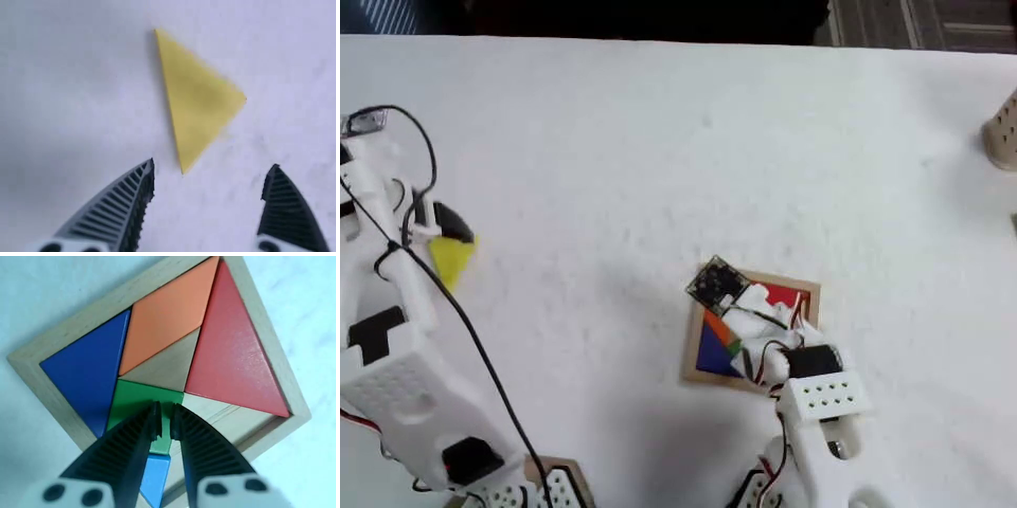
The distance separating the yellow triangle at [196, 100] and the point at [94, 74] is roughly 7.0cm.
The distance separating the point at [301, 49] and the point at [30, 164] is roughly 20.5cm.
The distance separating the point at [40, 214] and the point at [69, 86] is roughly 11.5cm.
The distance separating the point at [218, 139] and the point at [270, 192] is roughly 7.0cm.
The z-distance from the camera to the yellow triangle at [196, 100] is 16.0cm.
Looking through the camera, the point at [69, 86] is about 15.9cm away.
